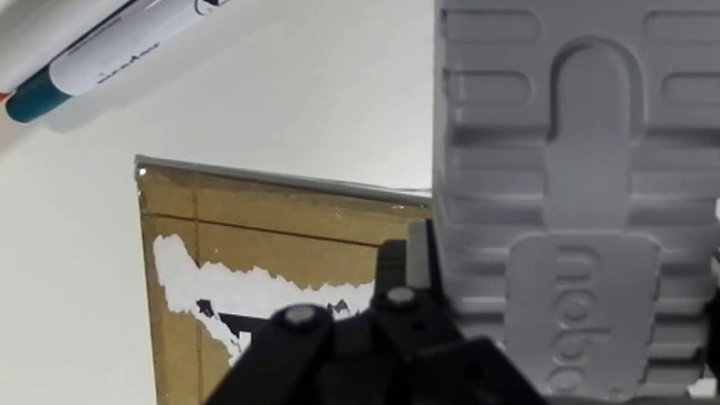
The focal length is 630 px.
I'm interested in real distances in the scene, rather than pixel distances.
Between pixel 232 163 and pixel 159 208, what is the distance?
0.046 m

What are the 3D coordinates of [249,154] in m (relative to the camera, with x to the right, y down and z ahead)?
(-0.049, -0.022, 0.288)

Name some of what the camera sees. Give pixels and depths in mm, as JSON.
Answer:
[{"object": "nobo whiteboard eraser", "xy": [588, 175], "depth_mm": 120}]

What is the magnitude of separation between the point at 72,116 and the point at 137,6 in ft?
0.234

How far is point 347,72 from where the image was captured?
0.261 m

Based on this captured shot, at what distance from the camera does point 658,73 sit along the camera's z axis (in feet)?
0.375

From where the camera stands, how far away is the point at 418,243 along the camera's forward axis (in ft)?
0.490

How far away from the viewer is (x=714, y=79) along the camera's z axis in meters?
0.114

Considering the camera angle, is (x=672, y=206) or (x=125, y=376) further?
(x=125, y=376)

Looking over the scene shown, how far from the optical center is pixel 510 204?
0.400 ft

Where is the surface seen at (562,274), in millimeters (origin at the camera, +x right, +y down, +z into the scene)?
(41, 15, 125)

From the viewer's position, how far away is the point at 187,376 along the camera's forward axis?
0.375m

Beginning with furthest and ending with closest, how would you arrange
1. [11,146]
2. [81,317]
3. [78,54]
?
[81,317], [11,146], [78,54]

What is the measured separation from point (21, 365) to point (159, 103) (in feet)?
0.666

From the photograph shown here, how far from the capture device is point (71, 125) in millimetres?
289

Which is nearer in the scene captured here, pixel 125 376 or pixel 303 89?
pixel 303 89

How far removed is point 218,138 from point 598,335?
20.1 cm

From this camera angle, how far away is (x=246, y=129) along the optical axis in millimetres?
281
